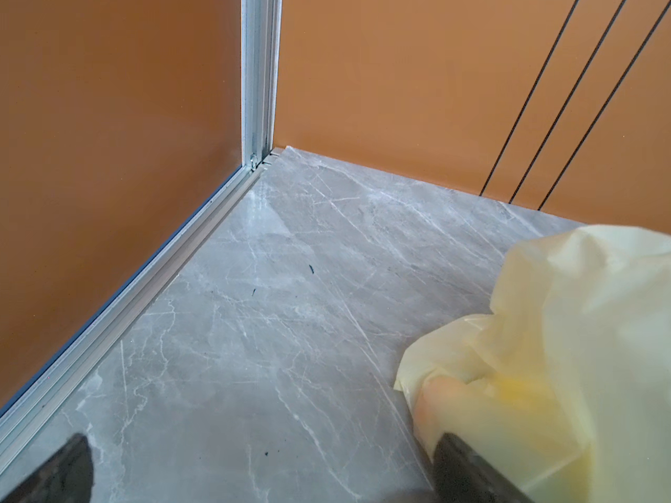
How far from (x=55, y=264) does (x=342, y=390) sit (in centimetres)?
25.0

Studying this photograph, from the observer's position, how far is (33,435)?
7.97 inches

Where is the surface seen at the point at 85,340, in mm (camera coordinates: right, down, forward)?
(-222, 74, 275)

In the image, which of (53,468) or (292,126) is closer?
(53,468)

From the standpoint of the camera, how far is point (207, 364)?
10.41 inches

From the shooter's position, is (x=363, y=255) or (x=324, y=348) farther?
(x=363, y=255)

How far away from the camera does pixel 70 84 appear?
8.90 inches

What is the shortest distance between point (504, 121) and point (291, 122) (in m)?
0.286

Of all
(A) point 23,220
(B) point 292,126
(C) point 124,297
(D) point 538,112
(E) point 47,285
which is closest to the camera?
(A) point 23,220

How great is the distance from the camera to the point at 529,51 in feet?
1.466

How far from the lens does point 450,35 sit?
1.484 feet

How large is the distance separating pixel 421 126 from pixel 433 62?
2.94 inches

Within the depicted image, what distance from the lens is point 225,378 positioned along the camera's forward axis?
0.260 metres

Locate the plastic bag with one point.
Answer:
(619, 353)

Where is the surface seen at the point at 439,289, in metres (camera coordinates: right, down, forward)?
(0.098, 0.035, 0.376)

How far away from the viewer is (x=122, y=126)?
0.286m

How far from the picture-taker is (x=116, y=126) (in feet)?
0.911

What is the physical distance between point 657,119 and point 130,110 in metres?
0.552
